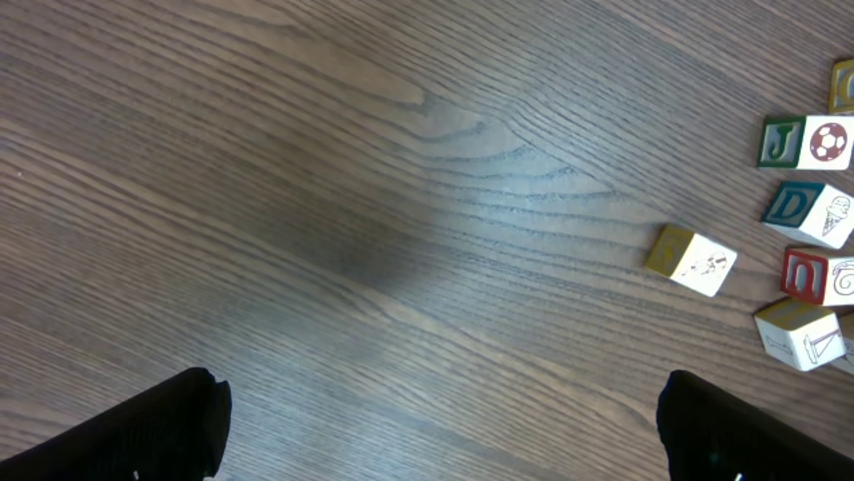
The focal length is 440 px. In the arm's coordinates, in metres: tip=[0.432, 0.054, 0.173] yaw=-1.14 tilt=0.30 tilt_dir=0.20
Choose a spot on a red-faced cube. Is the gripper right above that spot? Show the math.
Red-faced cube: pixel (817, 271)
Going straight down, the gripper lands at: (407, 248)
Gap right in the picture ≈ 0.251 m
Gap up in the picture ≈ -0.012 m
Picture right, in the arm's axes = (cos(yaw), sin(yaw)) = (cos(-1.14), sin(-1.14)) = (0.418, -0.909)
Picture up, in the arm's axes = (-sin(yaw), cos(yaw)) = (0.909, 0.418)
Move = gap right × picture right + gap up × picture up = 0.251 × (0.418, -0.909) + (-0.012) × (0.909, 0.418) = (0.094, -0.233) m
Target = tip + move = (0.432, 0.054) + (0.094, -0.233) = (0.526, -0.179) m
Length of the move = √(0.094² + (-0.233)²) = 0.251 m
Lined up (within 0.02 m)? 0.251 ≥ 0.02, so no
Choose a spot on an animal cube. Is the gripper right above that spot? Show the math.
Animal cube: pixel (689, 258)
Going straight down, the gripper lands at: (407, 248)
Gap right in the picture ≈ 0.162 m
Gap up in the picture ≈ -0.001 m
Picture right, in the arm's axes = (cos(yaw), sin(yaw)) = (cos(-1.14), sin(-1.14)) = (0.418, -0.909)
Picture up, in the arm's axes = (-sin(yaw), cos(yaw)) = (0.909, 0.418)
Move = gap right × picture right + gap up × picture up = 0.162 × (0.418, -0.909) + (-0.001) × (0.909, 0.418) = (0.067, -0.148) m
Target = tip + move = (0.432, 0.054) + (0.067, -0.148) = (0.499, -0.094) m
Length of the move = √(0.067² + (-0.148)²) = 0.162 m
Lined up (within 0.02 m)? 0.162 ≥ 0.02, so no
